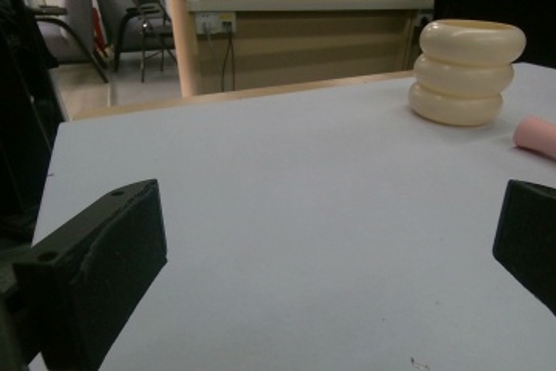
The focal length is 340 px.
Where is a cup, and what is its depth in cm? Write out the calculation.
Position in the image: (471, 50)
Edge pixels: (416, 61), (510, 81)
Span in pixels = sqrt((510 - 416)**2 + (81 - 61)**2) = 96 px
Real span ~ 9.8 cm
Distance from the camera = focal length * real span / span in pixels = 340 * 9.8 / 96 = 34.7 cm
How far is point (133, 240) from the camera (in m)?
0.077
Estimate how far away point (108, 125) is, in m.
0.359
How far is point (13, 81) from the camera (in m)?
1.086
